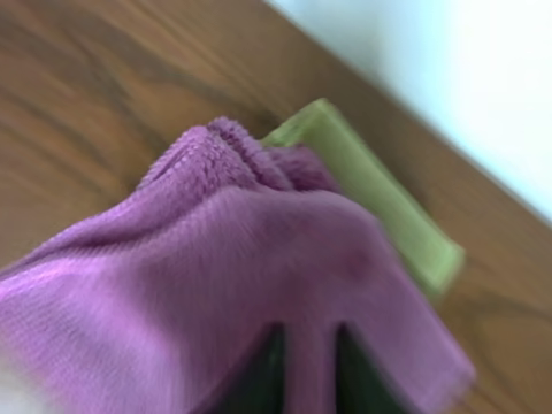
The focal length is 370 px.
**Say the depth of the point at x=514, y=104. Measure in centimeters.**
24.4 centimeters.

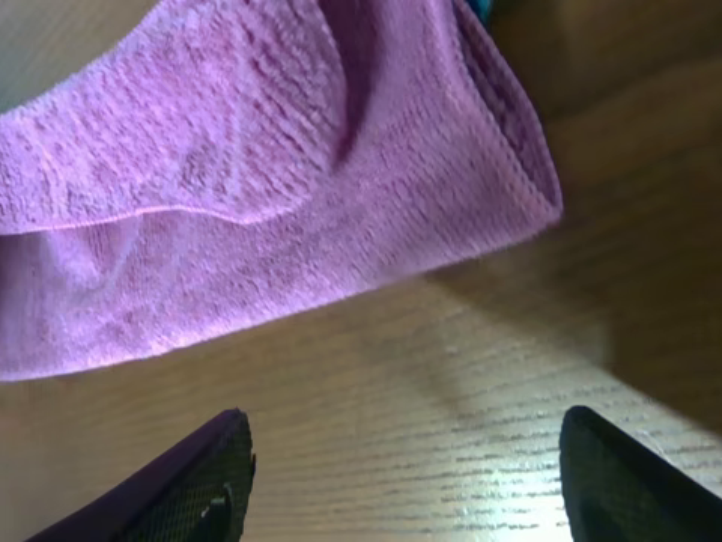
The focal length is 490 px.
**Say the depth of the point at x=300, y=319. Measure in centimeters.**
15.8 centimeters.

